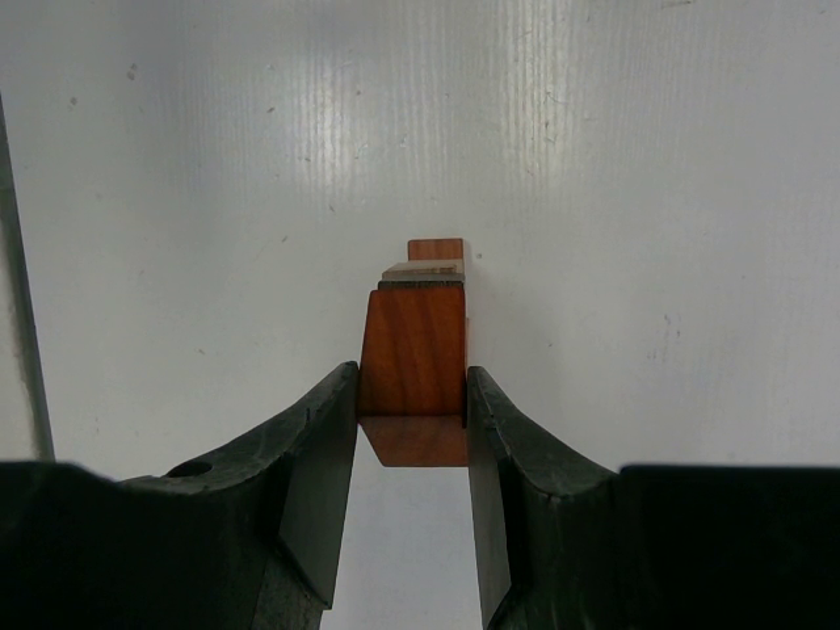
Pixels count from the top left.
From the tips of the fingers, how far is it to the reddish-brown block near x=414, y=352?
around 7 mm
